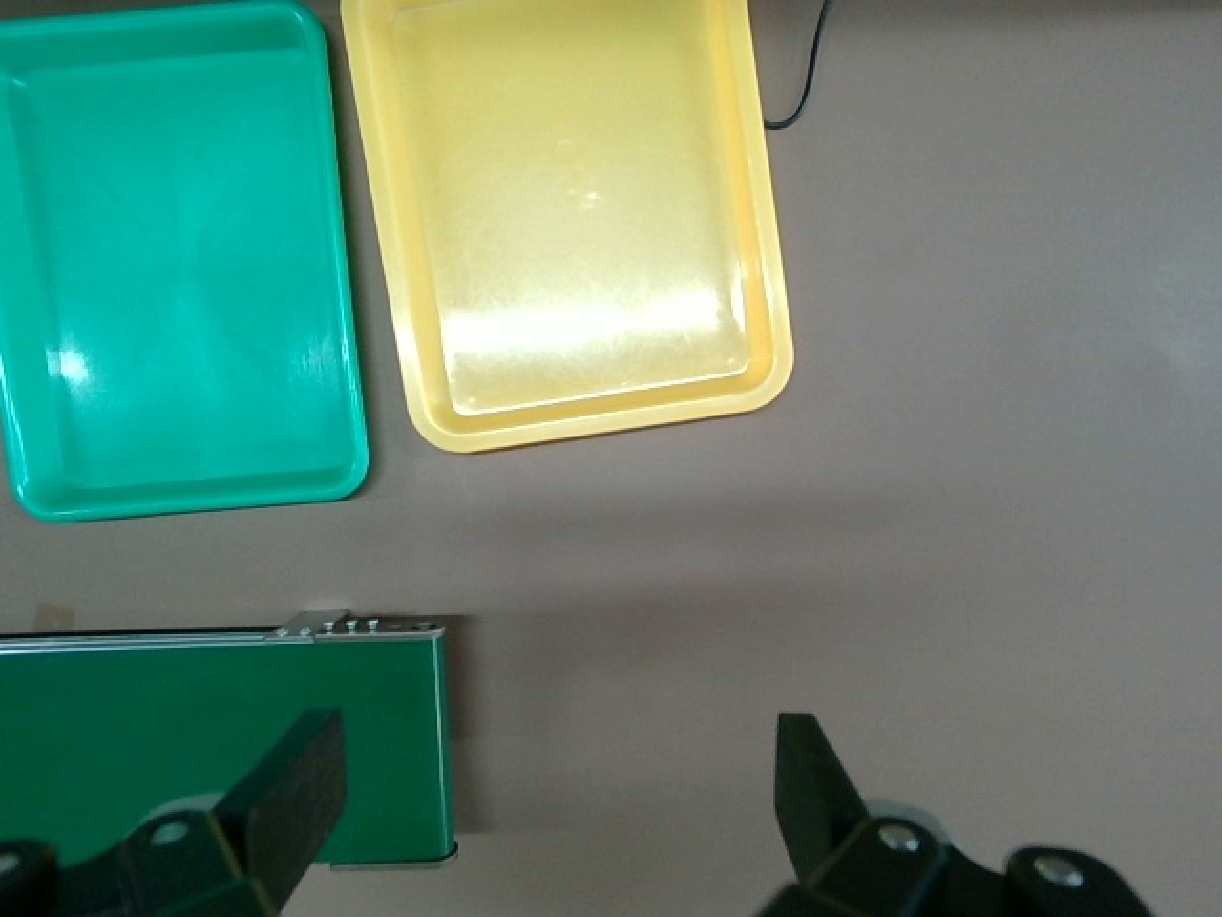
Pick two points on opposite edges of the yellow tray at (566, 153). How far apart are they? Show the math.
Physical size ≈ 26.3 cm
Edges: (379, 230), (769, 177)
Size in the image = √((769 − 379)² + (230 − 177)²) = 394 px
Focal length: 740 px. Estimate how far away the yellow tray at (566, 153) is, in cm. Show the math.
Distance from the camera = focal length × physical size / size in the image = 740 × 26.3 / 394 = 49.4 cm
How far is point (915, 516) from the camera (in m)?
0.533
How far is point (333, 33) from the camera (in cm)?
50.8
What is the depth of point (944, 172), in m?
0.513
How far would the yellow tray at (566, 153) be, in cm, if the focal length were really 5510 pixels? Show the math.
Distance from the camera = focal length × physical size / size in the image = 5510 × 26.3 / 394 = 367.8 cm
